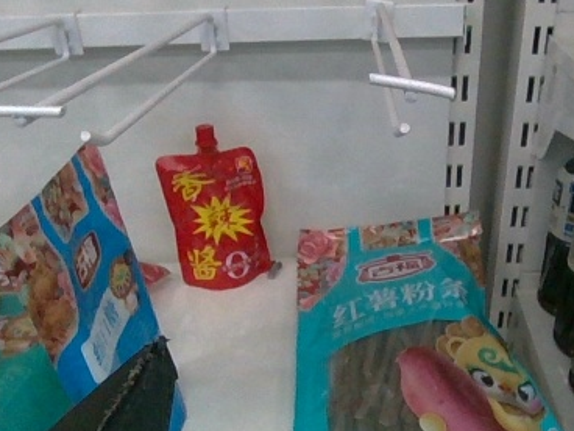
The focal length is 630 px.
> Estimate the distance between the camera and point <108, 414>.
A. 12.5 centimetres B. 5.4 centimetres C. 8.2 centimetres D. 3.5 centimetres
C
> Depth of point <515, 11> from the viewer?
A. 31.9 centimetres B. 59.2 centimetres
B
> what depth is point <520, 106> at
A. 62.0 centimetres B. 229.5 centimetres C. 441.7 centimetres D. 119.2 centimetres
A
> Which is further off, point <35, 392> or point <478, 186>?
A. point <35, 392> B. point <478, 186>
B
> How far is point <515, 11> to point <192, 408>?
A. 30.3 centimetres B. 19.4 centimetres C. 47.1 centimetres
C
> Please report the distance between the lens and point <192, 408>.
A. 34.9 centimetres B. 52.5 centimetres C. 23.2 centimetres D. 79.0 centimetres
B
